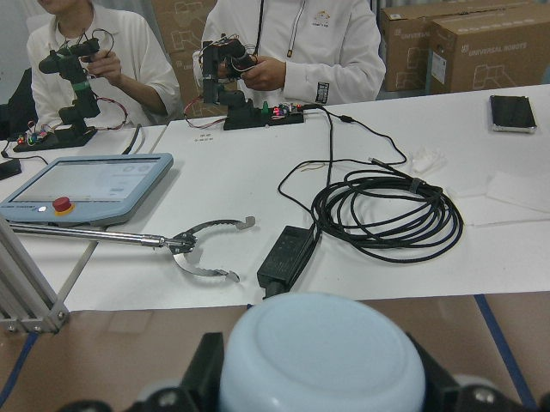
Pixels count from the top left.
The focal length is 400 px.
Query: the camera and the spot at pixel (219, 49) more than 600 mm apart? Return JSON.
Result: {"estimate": true}
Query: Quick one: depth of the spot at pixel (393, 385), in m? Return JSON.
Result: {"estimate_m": 0.105}
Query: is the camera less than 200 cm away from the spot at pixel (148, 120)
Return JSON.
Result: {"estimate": true}
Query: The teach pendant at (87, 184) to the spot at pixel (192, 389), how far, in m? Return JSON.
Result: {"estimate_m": 0.768}
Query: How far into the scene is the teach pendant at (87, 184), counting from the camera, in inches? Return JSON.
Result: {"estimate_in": 31.1}
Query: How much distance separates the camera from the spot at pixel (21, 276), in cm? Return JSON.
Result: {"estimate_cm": 39.3}
